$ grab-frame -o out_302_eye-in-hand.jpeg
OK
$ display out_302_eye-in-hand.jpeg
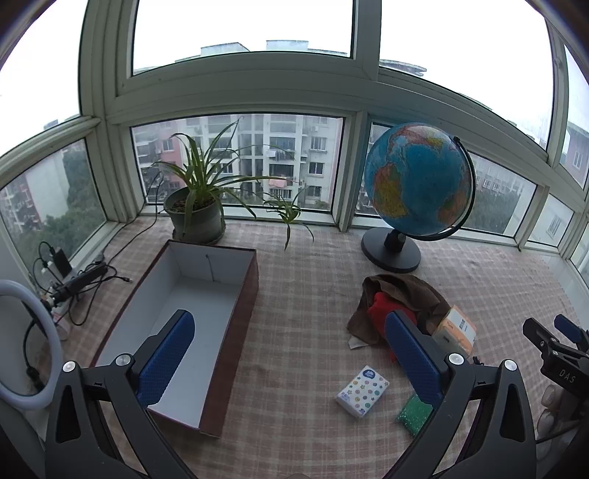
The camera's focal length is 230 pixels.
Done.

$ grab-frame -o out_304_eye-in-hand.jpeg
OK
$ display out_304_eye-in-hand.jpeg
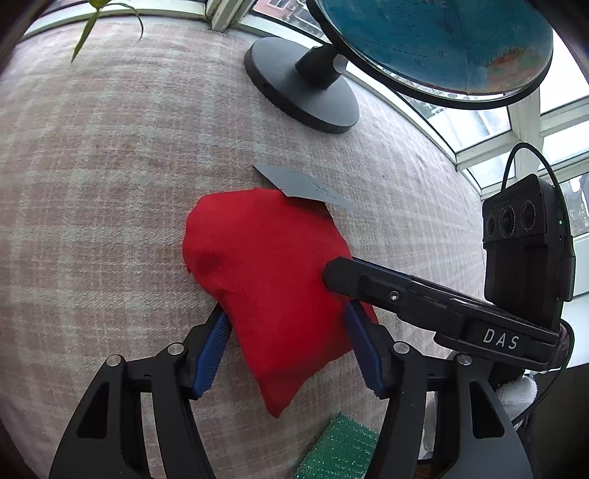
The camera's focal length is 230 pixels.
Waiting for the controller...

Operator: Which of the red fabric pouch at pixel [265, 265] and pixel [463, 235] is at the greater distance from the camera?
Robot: pixel [463, 235]
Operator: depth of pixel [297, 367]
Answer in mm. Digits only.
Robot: 107
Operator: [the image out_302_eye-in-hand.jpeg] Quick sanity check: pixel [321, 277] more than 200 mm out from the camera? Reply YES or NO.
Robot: YES
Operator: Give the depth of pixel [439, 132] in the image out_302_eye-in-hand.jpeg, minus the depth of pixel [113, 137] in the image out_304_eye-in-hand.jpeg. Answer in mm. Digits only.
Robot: 218
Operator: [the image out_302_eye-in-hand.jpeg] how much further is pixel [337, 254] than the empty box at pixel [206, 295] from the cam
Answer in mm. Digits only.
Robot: 122
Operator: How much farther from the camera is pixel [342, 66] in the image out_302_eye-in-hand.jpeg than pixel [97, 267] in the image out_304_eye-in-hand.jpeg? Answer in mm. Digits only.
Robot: 272
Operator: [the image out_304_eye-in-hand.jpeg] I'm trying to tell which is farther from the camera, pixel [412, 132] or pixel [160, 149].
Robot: pixel [412, 132]
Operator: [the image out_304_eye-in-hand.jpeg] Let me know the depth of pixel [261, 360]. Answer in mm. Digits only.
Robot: 100
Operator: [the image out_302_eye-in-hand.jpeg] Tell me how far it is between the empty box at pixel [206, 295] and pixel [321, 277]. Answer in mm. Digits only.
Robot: 247
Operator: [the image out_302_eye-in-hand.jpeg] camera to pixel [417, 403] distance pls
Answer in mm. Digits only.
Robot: 249
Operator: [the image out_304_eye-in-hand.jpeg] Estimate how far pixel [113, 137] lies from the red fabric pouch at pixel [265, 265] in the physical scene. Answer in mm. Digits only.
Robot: 134
